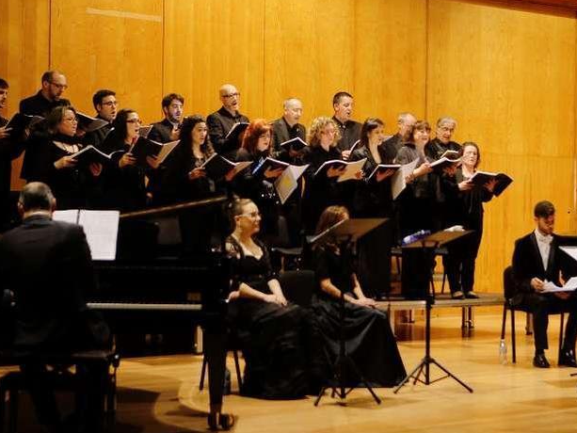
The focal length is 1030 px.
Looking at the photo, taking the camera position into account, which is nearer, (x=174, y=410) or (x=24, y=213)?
(x=24, y=213)

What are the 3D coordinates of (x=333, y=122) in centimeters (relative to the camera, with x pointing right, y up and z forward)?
(36, 75, 823)

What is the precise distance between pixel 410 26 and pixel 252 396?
238 inches

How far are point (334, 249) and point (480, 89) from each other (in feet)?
19.0

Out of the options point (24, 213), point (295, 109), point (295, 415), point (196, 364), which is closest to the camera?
point (24, 213)

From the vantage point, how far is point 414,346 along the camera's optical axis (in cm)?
837

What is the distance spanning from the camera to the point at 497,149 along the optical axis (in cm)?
1182

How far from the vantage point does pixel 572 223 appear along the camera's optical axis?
12244 mm

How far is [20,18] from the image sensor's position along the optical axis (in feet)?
29.2

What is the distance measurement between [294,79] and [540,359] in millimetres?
4212

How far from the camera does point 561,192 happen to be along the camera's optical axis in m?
12.2

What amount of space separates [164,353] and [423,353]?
1.98m

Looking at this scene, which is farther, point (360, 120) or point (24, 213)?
point (360, 120)

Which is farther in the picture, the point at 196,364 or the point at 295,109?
the point at 295,109

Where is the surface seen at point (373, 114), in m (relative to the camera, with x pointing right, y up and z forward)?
(0.88, 1.07, 10.76)

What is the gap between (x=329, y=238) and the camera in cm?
587

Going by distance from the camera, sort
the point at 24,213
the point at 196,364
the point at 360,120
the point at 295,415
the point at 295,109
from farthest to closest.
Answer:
the point at 360,120, the point at 295,109, the point at 196,364, the point at 295,415, the point at 24,213

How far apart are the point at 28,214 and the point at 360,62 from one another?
6.71 meters

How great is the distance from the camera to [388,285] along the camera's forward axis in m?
8.17

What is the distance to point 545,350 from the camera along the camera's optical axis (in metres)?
8.15

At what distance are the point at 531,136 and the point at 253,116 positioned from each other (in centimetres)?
376

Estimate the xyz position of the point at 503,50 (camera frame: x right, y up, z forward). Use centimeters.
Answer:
(249, 193, 1189)

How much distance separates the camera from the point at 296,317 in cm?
611
